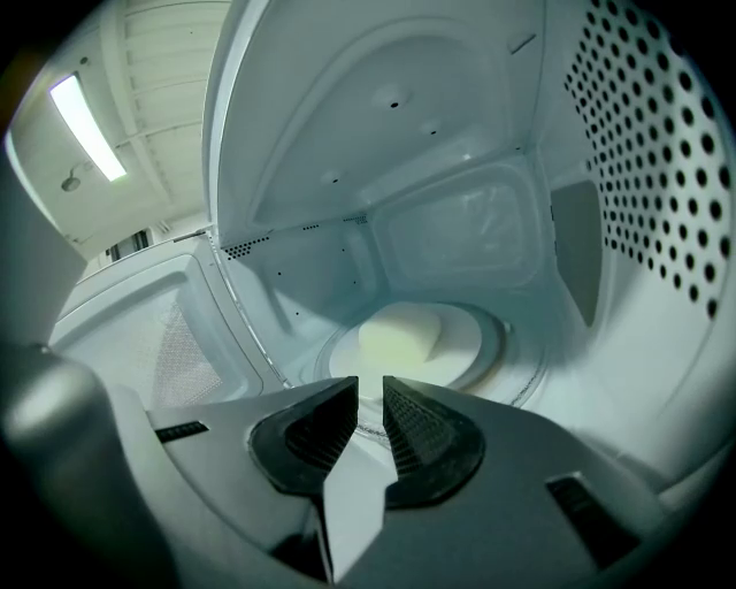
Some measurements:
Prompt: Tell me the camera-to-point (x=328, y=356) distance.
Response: 213 millimetres or so.

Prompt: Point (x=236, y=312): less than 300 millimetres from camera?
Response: yes

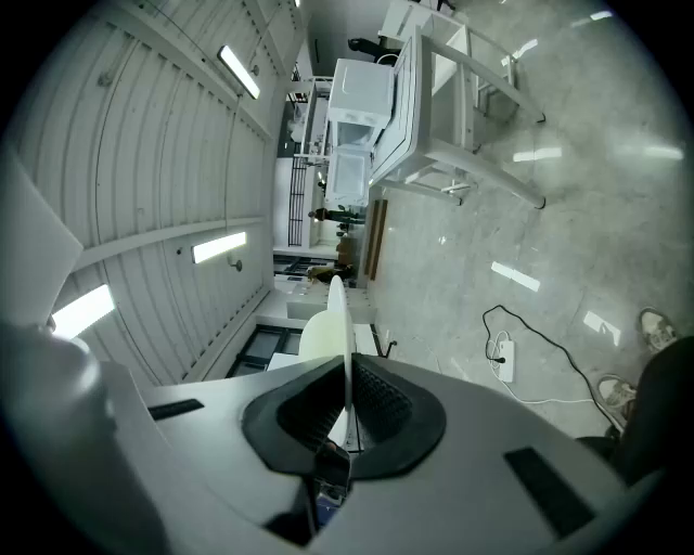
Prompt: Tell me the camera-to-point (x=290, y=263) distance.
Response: 5279 millimetres or so.

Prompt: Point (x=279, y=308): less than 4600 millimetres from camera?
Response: yes

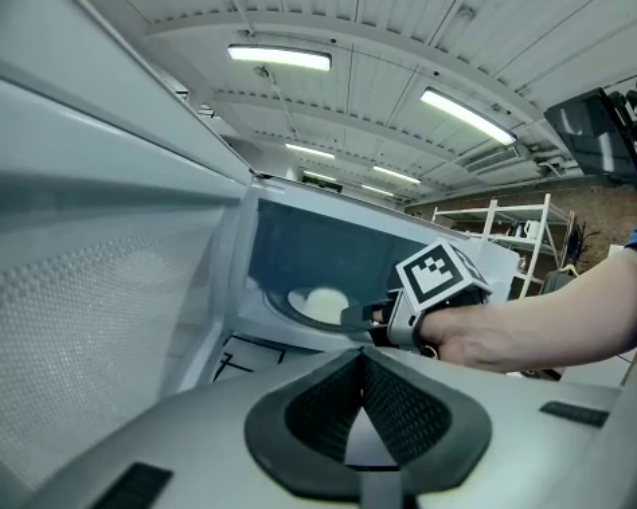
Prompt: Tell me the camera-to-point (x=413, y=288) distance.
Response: 188 millimetres or so.

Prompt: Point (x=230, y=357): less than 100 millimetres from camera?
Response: no

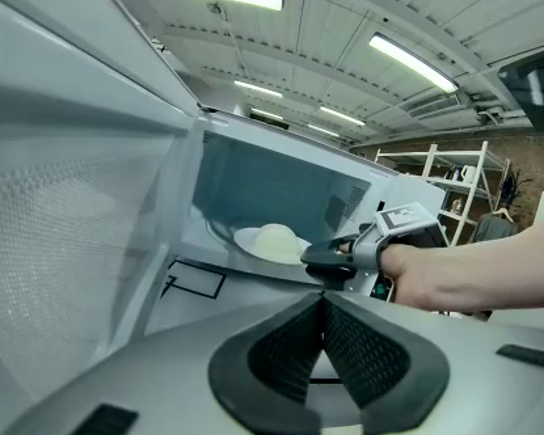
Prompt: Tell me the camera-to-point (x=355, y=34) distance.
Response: 1804 millimetres or so.

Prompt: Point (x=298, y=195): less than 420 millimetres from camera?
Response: no

